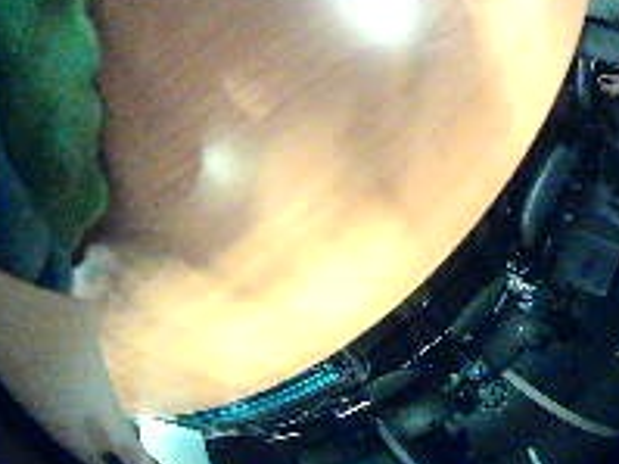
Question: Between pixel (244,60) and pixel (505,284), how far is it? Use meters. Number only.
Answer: 1.772

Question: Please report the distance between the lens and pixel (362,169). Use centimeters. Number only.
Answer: 8.6

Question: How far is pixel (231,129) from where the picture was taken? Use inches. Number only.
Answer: 2.5

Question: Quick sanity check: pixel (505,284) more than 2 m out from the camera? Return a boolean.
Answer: False

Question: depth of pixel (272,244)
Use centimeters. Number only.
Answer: 9.4

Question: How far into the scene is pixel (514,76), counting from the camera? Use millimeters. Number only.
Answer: 85

